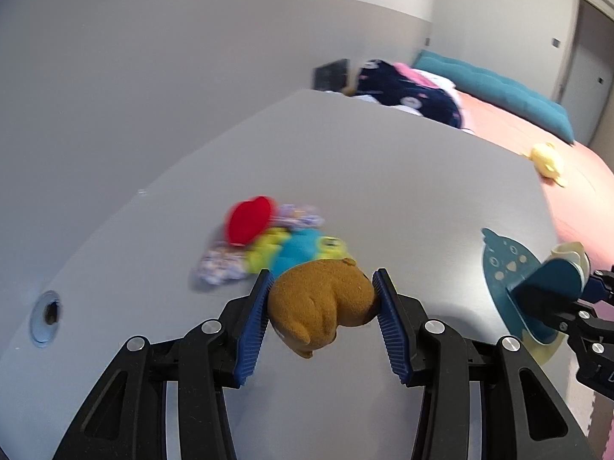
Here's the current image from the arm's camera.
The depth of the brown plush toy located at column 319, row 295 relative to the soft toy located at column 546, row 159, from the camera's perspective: closer.
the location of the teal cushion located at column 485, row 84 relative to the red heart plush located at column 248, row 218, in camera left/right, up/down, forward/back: 1211 millimeters to the right, 964 millimeters up and 1244 millimeters forward
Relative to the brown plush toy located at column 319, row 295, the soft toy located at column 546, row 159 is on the right in the image.
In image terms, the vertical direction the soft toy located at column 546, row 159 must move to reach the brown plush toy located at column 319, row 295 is down.
